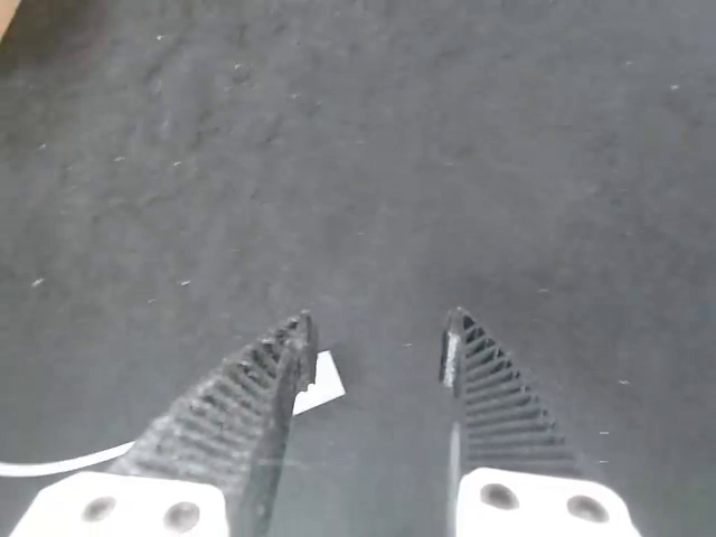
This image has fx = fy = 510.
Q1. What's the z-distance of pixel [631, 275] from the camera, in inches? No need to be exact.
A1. 8 inches

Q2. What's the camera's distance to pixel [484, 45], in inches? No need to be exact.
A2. 8 inches

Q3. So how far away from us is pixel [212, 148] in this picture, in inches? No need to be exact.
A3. 8 inches

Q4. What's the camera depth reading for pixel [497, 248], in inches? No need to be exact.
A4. 8 inches

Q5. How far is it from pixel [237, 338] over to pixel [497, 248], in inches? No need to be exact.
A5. 4 inches

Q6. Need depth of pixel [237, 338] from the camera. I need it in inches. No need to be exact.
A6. 8 inches

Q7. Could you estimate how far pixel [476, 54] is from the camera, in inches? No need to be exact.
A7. 8 inches

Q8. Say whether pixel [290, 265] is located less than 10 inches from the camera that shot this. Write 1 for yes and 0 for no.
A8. 1

